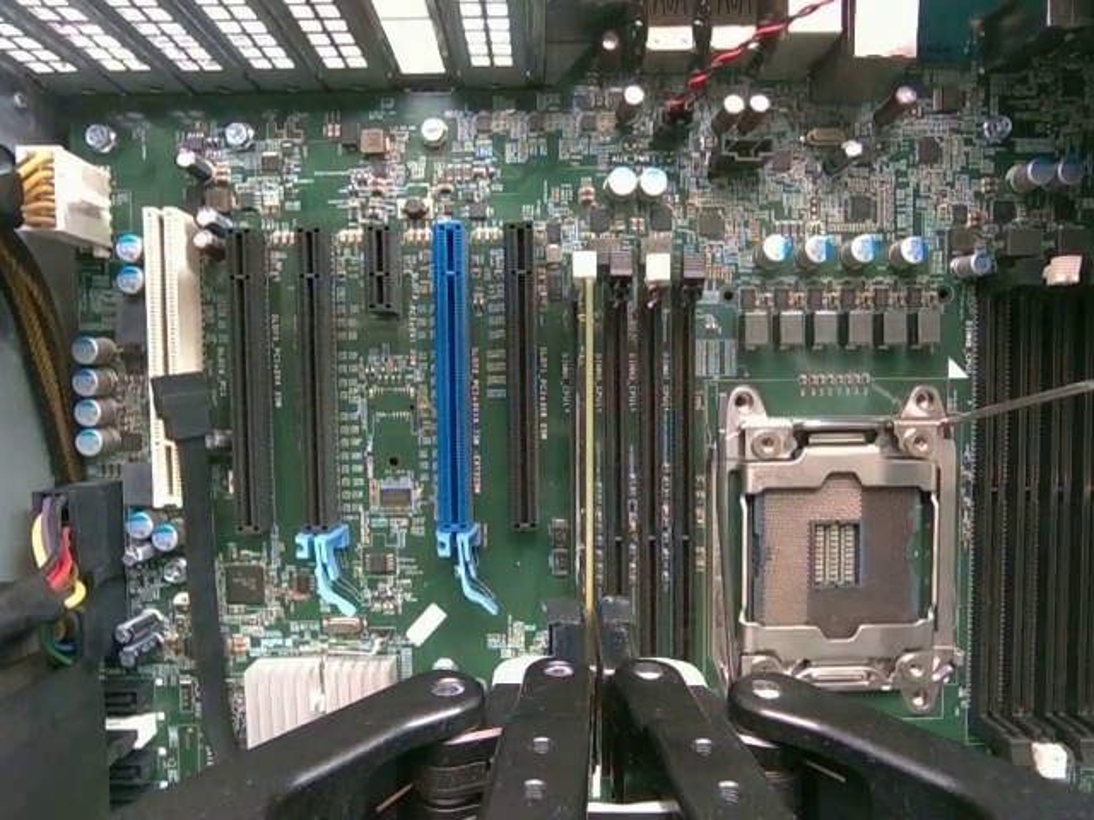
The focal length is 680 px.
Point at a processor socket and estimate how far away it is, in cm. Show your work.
Position in the image: (838, 508)
Edges: (723, 550), (954, 550)
Size in the image = 954 − 723 = 231 px
Actual size ≈ 7.2 cm
Distance from the camera = focal length × actual size ÷ size in the image = 680 × 7.2 ÷ 231 = 21.2 cm
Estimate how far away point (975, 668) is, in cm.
20.9
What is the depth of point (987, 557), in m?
0.208
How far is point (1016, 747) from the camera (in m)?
0.196
